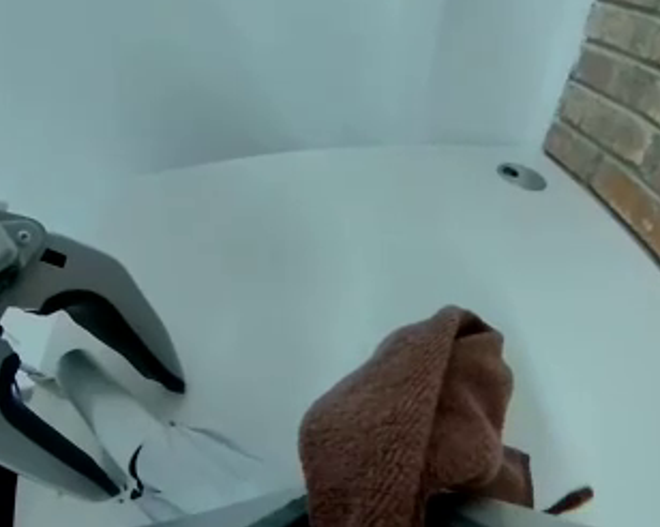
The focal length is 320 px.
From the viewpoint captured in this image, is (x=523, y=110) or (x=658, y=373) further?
(x=523, y=110)

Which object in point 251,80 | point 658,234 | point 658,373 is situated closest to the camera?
point 658,373

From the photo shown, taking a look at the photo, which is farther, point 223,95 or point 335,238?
point 223,95

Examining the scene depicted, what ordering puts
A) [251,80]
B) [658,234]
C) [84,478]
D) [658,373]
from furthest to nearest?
[251,80]
[658,234]
[658,373]
[84,478]

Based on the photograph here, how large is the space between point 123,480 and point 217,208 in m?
0.27

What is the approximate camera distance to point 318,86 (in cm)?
42.8

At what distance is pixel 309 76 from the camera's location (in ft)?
1.37

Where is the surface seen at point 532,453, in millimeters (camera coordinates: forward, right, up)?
(154, 124, -112)

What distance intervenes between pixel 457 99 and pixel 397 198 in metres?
0.21

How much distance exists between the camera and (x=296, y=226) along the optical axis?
12.73 inches

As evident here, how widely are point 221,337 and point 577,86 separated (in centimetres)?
54.7

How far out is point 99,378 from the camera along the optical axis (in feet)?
0.56

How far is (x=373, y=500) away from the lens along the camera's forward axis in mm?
63

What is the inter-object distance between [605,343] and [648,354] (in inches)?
1.88

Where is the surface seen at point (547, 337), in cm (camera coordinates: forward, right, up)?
(21.6, 16.9, -5.2)

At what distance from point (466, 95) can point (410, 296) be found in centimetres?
34.4

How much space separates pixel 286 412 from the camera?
0.19m

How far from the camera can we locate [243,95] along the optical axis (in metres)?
0.43

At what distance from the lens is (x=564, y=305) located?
239mm

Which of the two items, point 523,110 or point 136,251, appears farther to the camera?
point 523,110

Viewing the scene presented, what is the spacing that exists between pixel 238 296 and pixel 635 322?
0.35m

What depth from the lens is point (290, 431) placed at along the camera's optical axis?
0.580ft

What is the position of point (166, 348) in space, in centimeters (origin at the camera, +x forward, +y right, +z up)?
(18.2, -9.9, -4.7)
